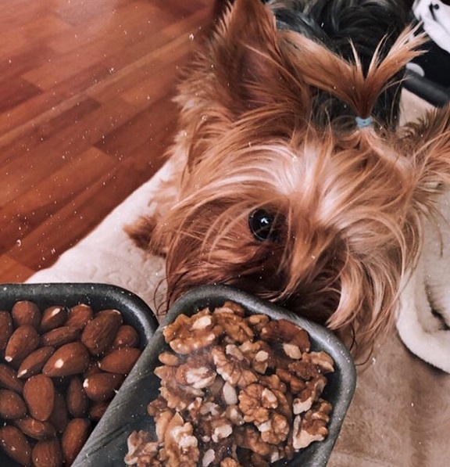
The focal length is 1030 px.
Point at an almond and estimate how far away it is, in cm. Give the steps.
Pixel: (67, 361)
Edges: (42, 371), (88, 352)
Span in the image = sqrt((88 - 42)**2 + (371 - 352)**2) = 50 px
Actual span ~ 2.2 cm
Depth = focal length * actual span / span in the image = 1030 * 2.2 / 50 = 45.3 cm
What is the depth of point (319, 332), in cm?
46.9
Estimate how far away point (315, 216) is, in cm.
53.4
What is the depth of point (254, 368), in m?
0.448
